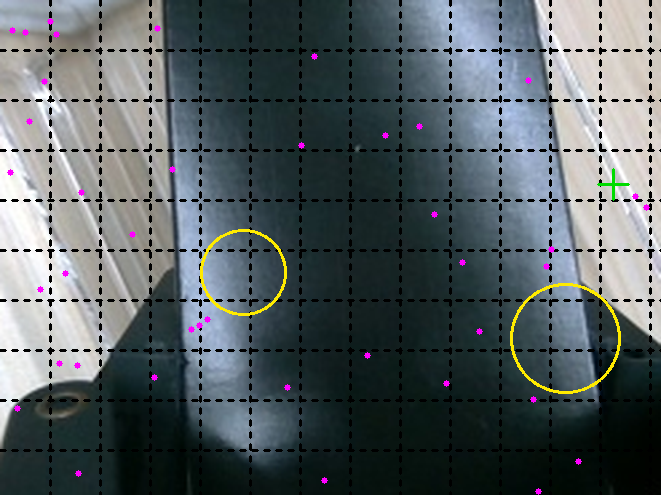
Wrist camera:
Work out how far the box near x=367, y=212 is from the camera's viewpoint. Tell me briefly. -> Somewhere near 77 millimetres.
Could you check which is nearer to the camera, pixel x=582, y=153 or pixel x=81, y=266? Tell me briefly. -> Pixel x=81, y=266 is closest.
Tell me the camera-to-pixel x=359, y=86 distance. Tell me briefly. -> About 81 millimetres.
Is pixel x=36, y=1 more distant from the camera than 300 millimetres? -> No.
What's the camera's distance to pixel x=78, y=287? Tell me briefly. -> Estimated at 214 millimetres.
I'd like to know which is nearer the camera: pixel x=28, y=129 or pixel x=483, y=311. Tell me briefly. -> Going with pixel x=483, y=311.
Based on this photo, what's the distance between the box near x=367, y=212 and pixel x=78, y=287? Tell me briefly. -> That's roughly 170 millimetres.
